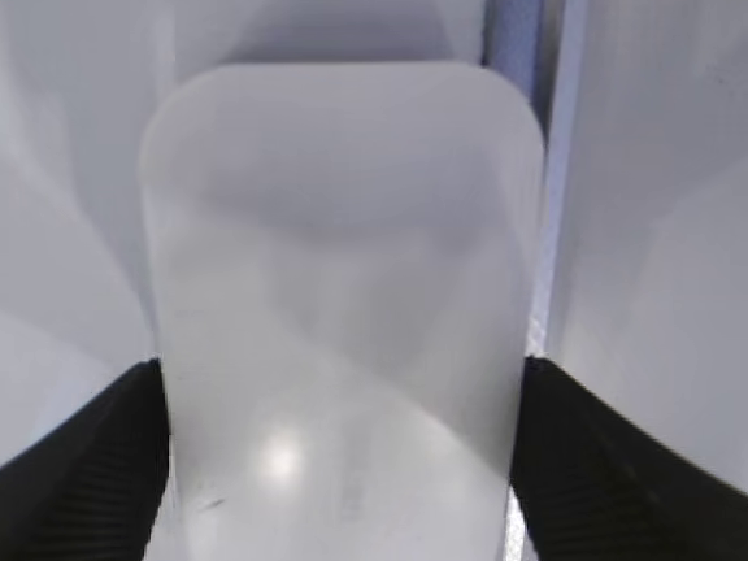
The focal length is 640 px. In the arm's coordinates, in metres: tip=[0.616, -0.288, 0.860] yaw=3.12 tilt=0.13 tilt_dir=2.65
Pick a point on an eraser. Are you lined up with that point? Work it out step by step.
Eraser: at (342, 265)
Where the gripper would land: (338, 399)
Error right in the image ~ 0.000 m
Error up in the image ~ 0.030 m
Image right, in the arm's axes = (cos(yaw), sin(yaw)) = (cos(3.12), sin(3.12)) = (-1.000, 0.022)
Image up, in the arm's axes = (-sin(yaw), cos(yaw)) = (-0.022, -1.000)
Move = error right * image right + error up * image up = 0.000 * (-1.000, 0.022) + 0.030 * (-0.022, -1.000) = (-0.001, -0.030) m
Goal = tip + move = (0.616, -0.288) + (-0.001, -0.030) = (0.615, -0.318) m
Distance to move = sqrt((-0.001)**2 + (-0.030)**2) = 0.030 m
Lined up (within 0.02 m)? 0.030 >= 0.02, so no
